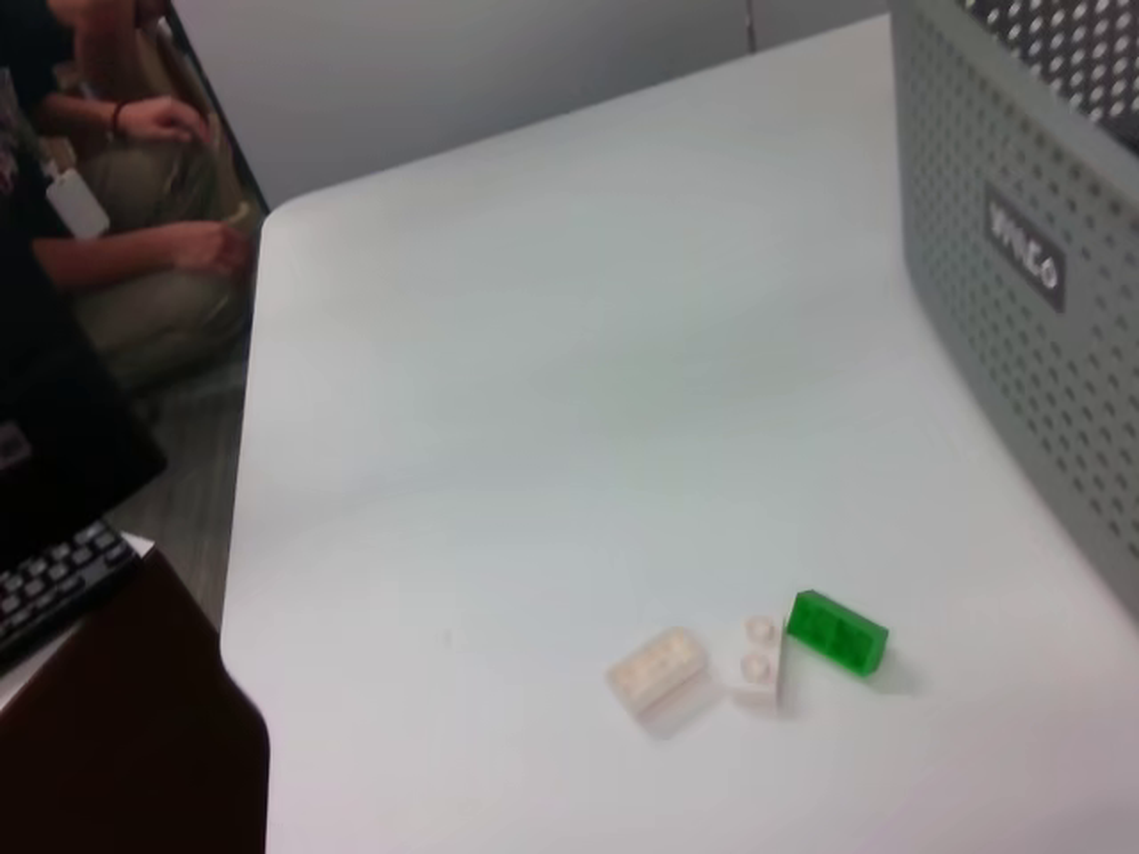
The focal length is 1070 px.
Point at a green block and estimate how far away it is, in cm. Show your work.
Pixel: (828, 627)
Opposite edges: (792, 609), (881, 657)
Apparent span = √((881 − 792)² + (657 − 609)²) = 101 px
Real span ≈ 3.4 cm
Depth = focal length × real span ÷ apparent span = 1070 × 3.4 ÷ 101 = 36.0 cm
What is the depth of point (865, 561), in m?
0.39
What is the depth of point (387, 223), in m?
0.66
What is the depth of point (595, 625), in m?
0.40
